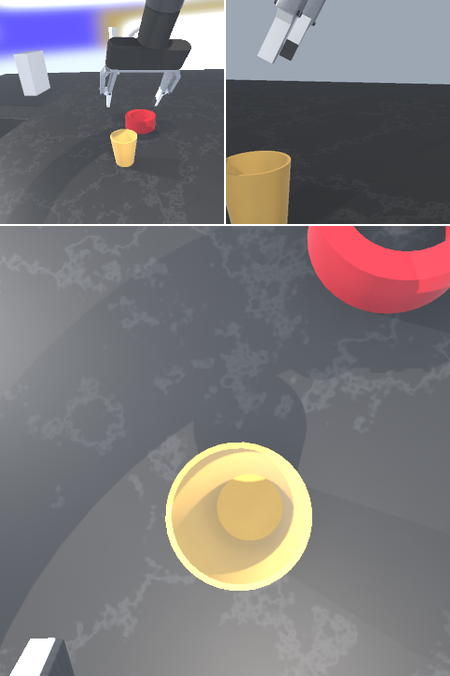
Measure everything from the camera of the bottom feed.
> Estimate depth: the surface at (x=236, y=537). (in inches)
Approximately 11.3 in.
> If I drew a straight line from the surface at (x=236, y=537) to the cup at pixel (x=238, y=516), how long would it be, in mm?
Approximately 14 mm.
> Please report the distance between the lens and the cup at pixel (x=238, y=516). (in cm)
Approximately 28.8 cm.
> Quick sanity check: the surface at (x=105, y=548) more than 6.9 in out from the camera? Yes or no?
Yes.
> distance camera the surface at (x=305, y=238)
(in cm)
Approximately 30.1 cm.
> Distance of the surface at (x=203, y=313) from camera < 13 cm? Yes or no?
No.
